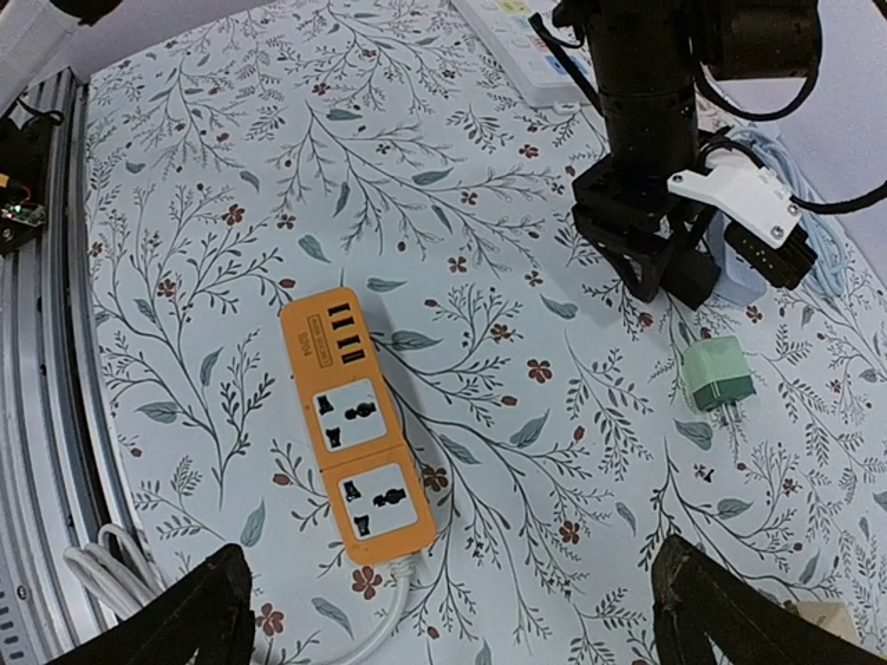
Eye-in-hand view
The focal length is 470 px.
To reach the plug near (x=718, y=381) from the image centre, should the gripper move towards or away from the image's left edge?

Away from

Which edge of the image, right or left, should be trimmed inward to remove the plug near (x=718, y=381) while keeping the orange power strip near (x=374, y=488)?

Right

